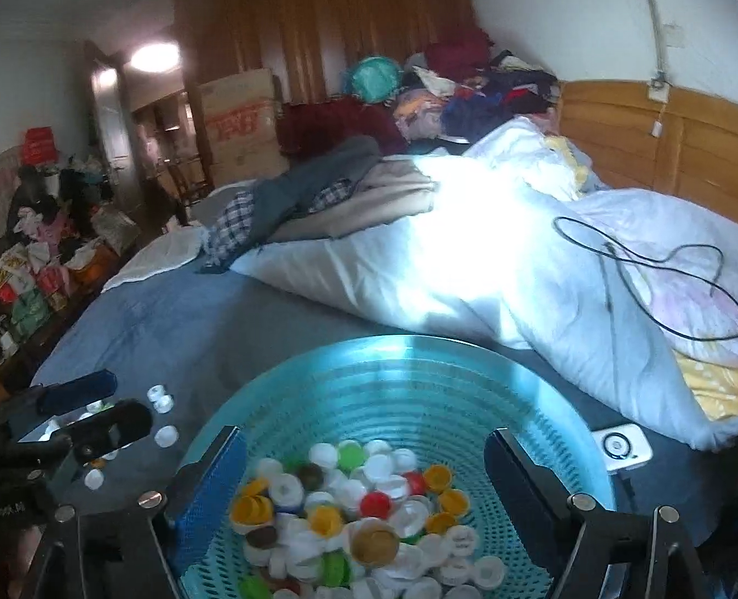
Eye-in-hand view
Q1. Which is nearer in depth, the point at [560, 268] or the point at [298, 118]?
A: the point at [560, 268] B: the point at [298, 118]
A1. A: the point at [560, 268]

Q2. Can you tell how far the point at [126, 235] is from the camera?
A: 174.0 cm B: 105.6 cm
A2. A: 174.0 cm

Q3. Camera-wise, the point at [191, 73] or the point at [523, 149], which is closer?
A: the point at [523, 149] B: the point at [191, 73]
A3. A: the point at [523, 149]

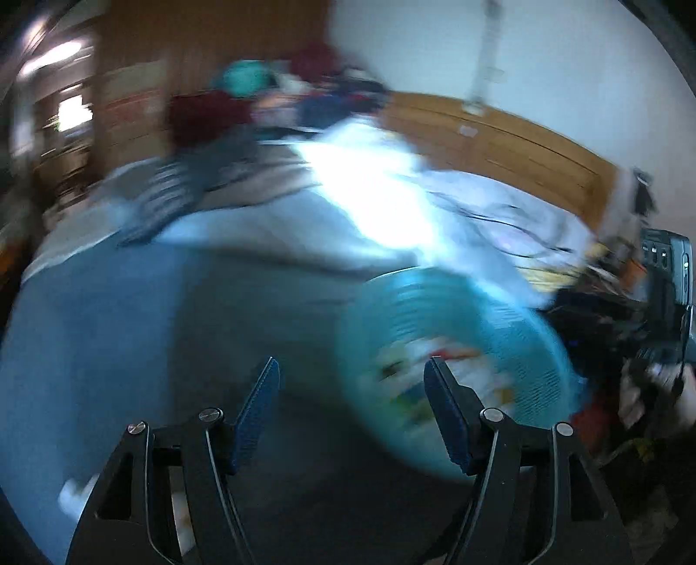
Q4. Which is nearer in depth, the point at [186, 264] or the point at [453, 467]?
A: the point at [186, 264] B: the point at [453, 467]
A4. B: the point at [453, 467]

Q5. Can you tell how far the point at [476, 84] is from the camera?
A: 99.4 cm B: 188.5 cm
A5. A: 99.4 cm

Q6. Camera-wise, the point at [436, 315] or the point at [454, 405], which is closer?
A: the point at [454, 405] B: the point at [436, 315]
A6. A: the point at [454, 405]

